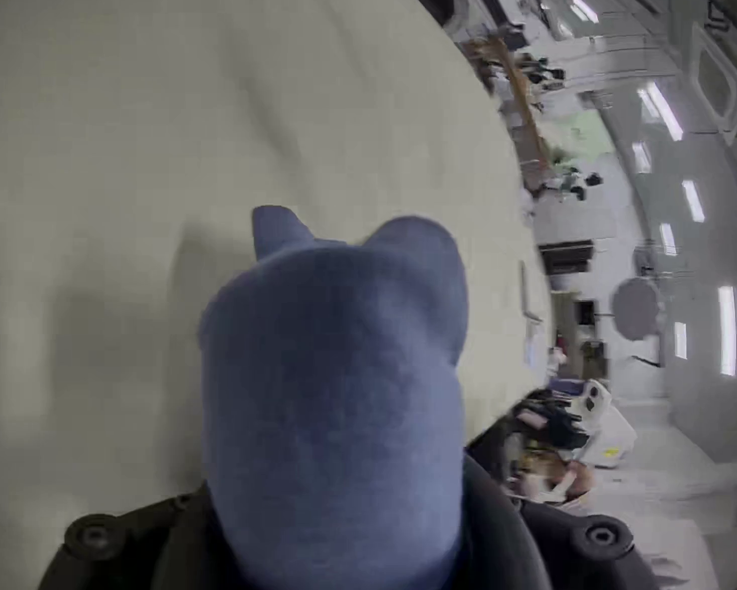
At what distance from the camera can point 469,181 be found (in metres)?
0.52

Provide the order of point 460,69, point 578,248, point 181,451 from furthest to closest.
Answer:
1. point 578,248
2. point 460,69
3. point 181,451

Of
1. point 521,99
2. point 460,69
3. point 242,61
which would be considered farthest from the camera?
point 521,99

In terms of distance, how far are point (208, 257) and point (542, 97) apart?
526.2cm

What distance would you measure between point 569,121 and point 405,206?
6.14 metres

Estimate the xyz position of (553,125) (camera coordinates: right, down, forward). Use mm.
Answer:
(3562, -3198, 4118)

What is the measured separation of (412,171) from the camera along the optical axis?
326 millimetres

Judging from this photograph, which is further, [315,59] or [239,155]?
[315,59]

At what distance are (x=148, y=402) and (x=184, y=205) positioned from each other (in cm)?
10.2

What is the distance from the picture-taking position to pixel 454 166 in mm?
454

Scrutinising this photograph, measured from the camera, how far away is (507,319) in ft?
2.20

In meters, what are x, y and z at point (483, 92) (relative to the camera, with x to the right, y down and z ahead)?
(0.472, -0.808, 0.908)

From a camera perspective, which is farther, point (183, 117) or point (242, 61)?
point (242, 61)

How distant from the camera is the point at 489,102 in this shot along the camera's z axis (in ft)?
3.12

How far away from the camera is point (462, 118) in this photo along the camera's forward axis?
1.828 feet

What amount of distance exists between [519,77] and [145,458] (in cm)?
221.0

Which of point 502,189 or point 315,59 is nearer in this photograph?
point 315,59

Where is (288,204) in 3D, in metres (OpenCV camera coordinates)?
(-0.053, -0.061, 0.179)

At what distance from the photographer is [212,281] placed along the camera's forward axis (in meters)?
0.14

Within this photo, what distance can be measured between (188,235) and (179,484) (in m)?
0.14

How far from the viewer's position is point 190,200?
0.13m

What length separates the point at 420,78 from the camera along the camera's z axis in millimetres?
399

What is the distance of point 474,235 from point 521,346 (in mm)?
480
